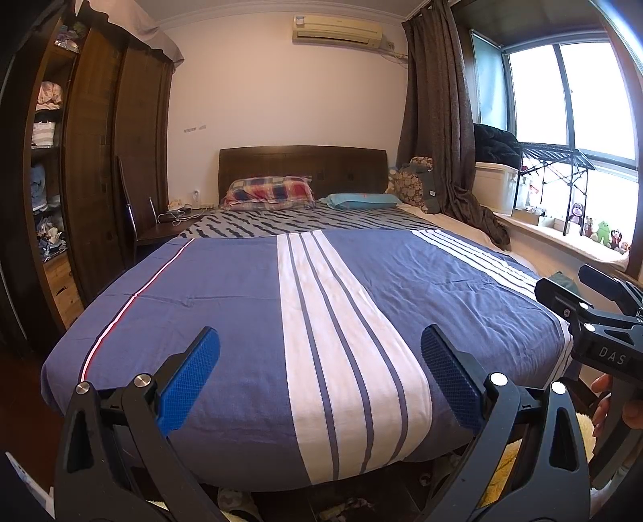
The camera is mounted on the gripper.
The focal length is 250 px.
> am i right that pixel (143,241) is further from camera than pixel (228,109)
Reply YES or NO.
NO
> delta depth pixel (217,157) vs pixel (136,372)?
161 cm
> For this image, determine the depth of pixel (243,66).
164 cm
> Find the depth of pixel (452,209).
156 cm
